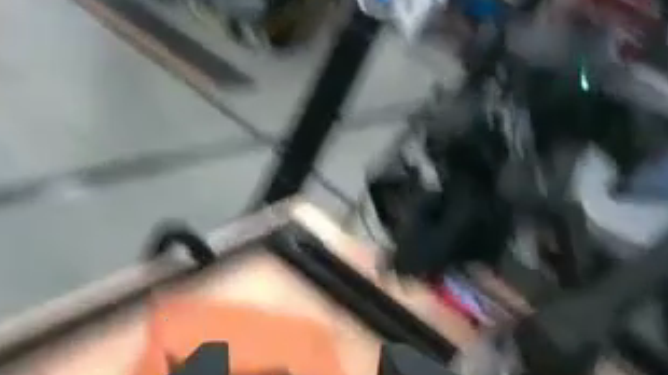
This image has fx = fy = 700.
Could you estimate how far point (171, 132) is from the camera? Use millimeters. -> 3113 mm
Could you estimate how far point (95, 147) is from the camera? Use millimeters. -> 2683 mm
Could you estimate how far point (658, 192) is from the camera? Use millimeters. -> 1033 mm
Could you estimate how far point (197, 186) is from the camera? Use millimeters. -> 2807 mm
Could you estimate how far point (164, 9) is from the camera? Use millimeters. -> 4553 mm
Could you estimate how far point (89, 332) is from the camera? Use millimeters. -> 626 mm
